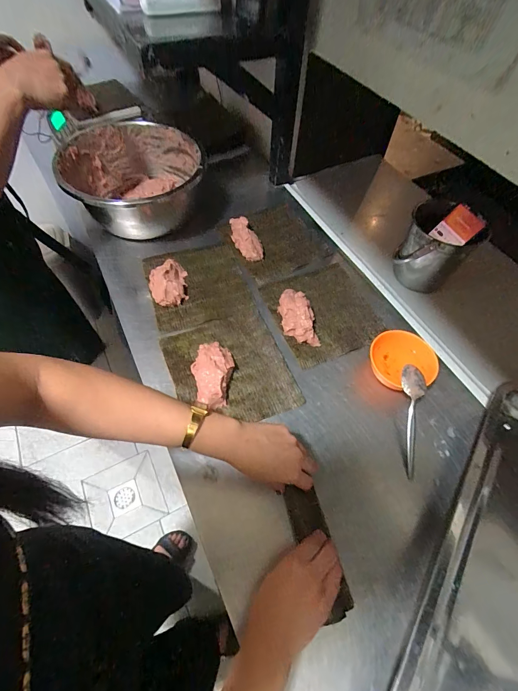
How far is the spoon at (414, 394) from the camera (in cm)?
49.0
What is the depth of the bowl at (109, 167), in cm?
71.8
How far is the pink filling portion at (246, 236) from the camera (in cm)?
70.1
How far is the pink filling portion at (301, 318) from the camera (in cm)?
59.9
